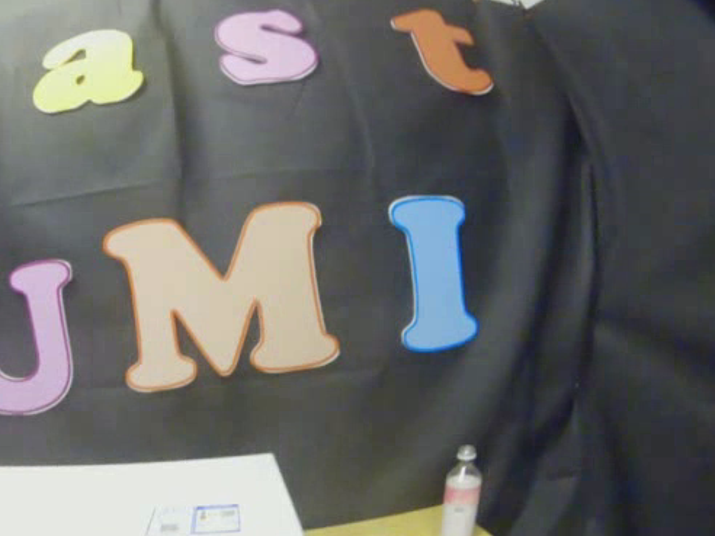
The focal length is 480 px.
the small bottle at (462, 494) observed depth:
68.2 centimeters
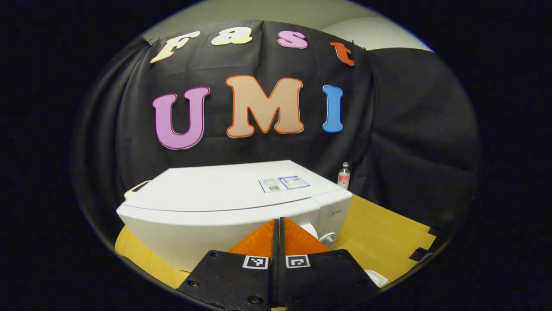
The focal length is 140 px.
the spot at pixel (206, 82) observed depth:
46.6 centimeters
